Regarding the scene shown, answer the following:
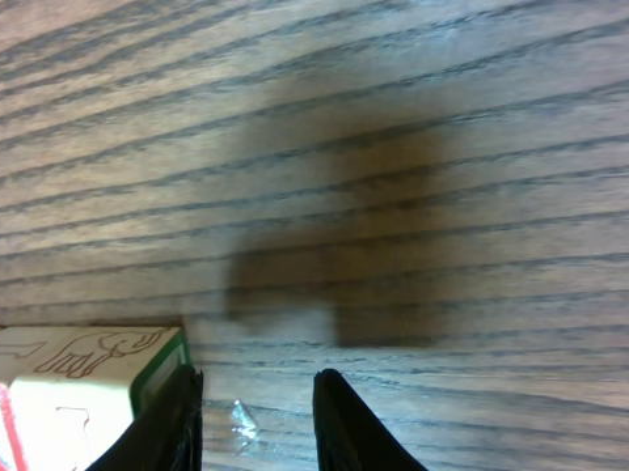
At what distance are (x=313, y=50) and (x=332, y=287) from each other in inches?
2.17

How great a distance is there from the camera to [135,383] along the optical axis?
0.09 m

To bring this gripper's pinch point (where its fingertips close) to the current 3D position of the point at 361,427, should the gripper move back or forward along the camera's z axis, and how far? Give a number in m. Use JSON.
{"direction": "back", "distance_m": 0.026}

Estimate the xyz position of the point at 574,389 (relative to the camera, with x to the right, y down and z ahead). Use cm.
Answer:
(6.0, 3.6, 10.5)

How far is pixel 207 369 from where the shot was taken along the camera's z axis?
11.6cm

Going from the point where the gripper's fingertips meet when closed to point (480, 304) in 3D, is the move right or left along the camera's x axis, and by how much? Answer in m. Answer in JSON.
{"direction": "right", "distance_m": 0.048}

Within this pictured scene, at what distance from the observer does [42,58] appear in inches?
3.96

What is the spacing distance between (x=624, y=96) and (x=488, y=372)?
0.215 ft

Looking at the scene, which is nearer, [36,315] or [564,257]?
[564,257]

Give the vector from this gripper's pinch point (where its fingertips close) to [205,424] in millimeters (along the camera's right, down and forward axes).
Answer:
(-21, 20, 26)

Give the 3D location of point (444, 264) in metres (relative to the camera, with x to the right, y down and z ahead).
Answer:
(0.030, 0.007, 0.102)

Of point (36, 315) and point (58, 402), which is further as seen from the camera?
point (36, 315)

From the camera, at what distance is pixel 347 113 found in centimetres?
9.6

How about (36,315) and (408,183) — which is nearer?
(408,183)

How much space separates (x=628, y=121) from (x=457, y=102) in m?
0.03

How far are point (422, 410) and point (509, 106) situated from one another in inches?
2.94

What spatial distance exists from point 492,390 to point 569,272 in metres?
0.03

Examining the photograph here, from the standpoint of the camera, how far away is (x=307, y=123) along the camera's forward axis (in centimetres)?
9.8

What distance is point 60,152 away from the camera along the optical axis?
10.6cm

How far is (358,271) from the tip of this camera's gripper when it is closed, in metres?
0.03

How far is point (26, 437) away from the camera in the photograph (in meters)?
0.09

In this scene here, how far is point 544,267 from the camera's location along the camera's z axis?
0.326 ft

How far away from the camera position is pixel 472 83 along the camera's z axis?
9.2 centimetres

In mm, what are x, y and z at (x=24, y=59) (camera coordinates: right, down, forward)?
(-75, -46, 101)

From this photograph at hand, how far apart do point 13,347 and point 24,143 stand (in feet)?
0.18
